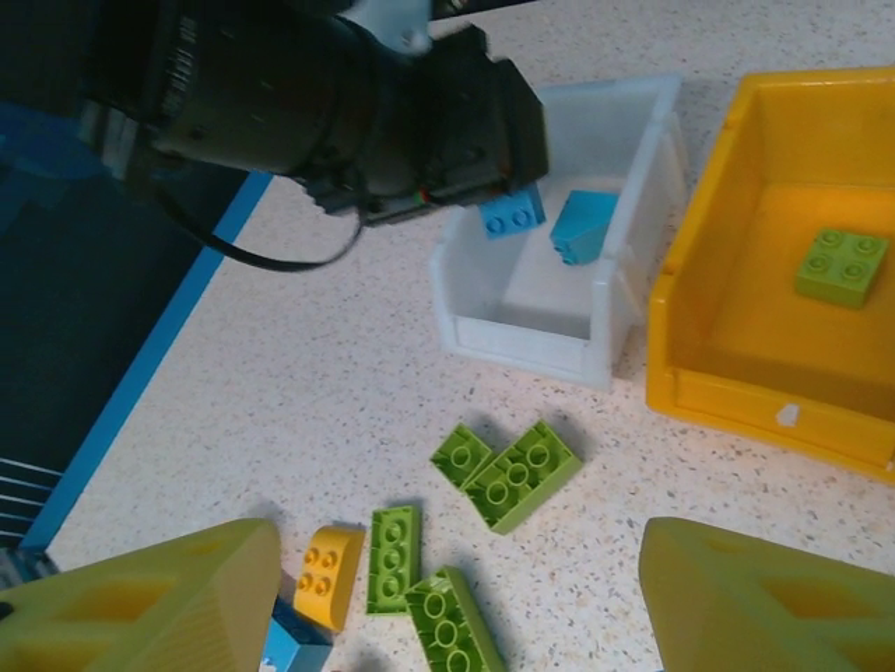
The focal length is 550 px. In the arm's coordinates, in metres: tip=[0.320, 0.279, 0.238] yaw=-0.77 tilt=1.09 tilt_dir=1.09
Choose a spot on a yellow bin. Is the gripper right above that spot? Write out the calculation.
Yellow bin: pixel (757, 360)
Spot straight below the gripper: (679, 630)
Gap right in the image ≈ 0.069 m
Gap up in the image ≈ 0.127 m
Image right, in the arm's axes = (cos(yaw), sin(yaw)) = (cos(-0.77), sin(-0.77)) = (0.718, -0.696)
Image up, in the arm's axes = (-sin(yaw), cos(yaw)) = (0.696, 0.718)
Move = gap right × image right + gap up × image up = 0.069 × (0.718, -0.696) + 0.127 × (0.696, 0.718) = (0.138, 0.043) m
Goal = tip + move = (0.320, 0.279) + (0.138, 0.043) = (0.458, 0.322) m
Length of the move = √(0.138² + 0.043²) = 0.145 m
Lined up (within 0.02 m)? 0.145 ≥ 0.02, so no
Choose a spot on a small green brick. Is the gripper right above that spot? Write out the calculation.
Small green brick: pixel (841, 266)
Spot straight below the gripper: (679, 630)
Gap right in the image ≈ 0.118 m
Gap up in the image ≈ 0.159 m
Image right, in the arm's axes = (cos(yaw), sin(yaw)) = (cos(-0.77), sin(-0.77)) = (0.718, -0.696)
Image up, in the arm's axes = (-sin(yaw), cos(yaw)) = (0.696, 0.718)
Move = gap right × image right + gap up × image up = 0.118 × (0.718, -0.696) + 0.159 × (0.696, 0.718) = (0.195, 0.032) m
Goal = tip + move = (0.320, 0.279) + (0.195, 0.032) = (0.515, 0.311) m
Length of the move = √(0.195² + 0.032²) = 0.198 m
Lined up (within 0.02 m)? 0.198 ≥ 0.02, so no
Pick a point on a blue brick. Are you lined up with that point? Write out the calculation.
Blue brick: pixel (582, 224)
Spot straight below the gripper: (679, 630)
Gap right in the image ≈ -0.004 m
Gap up in the image ≈ 0.233 m
Image right, in the arm's axes = (cos(yaw), sin(yaw)) = (cos(-0.77), sin(-0.77)) = (0.718, -0.696)
Image up, in the arm's axes = (-sin(yaw), cos(yaw)) = (0.696, 0.718)
Move = gap right × image right + gap up × image up = -0.004 × (0.718, -0.696) + 0.233 × (0.696, 0.718) = (0.159, 0.170) m
Goal = tip + move = (0.320, 0.279) + (0.159, 0.170) = (0.479, 0.449) m
Length of the move = √(0.159² + 0.170²) = 0.233 m
Lined up (within 0.02 m)? 0.233 ≥ 0.02, so no
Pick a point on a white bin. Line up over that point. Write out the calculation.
White bin: pixel (520, 308)
Spot straight below the gripper: (679, 630)
Gap right in the image ≈ -0.063 m
Gap up in the image ≈ 0.207 m
Image right, in the arm's axes = (cos(yaw), sin(yaw)) = (cos(-0.77), sin(-0.77)) = (0.718, -0.696)
Image up, in the arm's axes = (-sin(yaw), cos(yaw)) = (0.696, 0.718)
Move = gap right × image right + gap up × image up = -0.063 × (0.718, -0.696) + 0.207 × (0.696, 0.718) = (0.099, 0.192) m
Goal = tip + move = (0.320, 0.279) + (0.099, 0.192) = (0.419, 0.471) m
Length of the move = √(0.099² + 0.192²) = 0.216 m
Already lined up (within 0.02 m)? 0.216 ≥ 0.02, so no
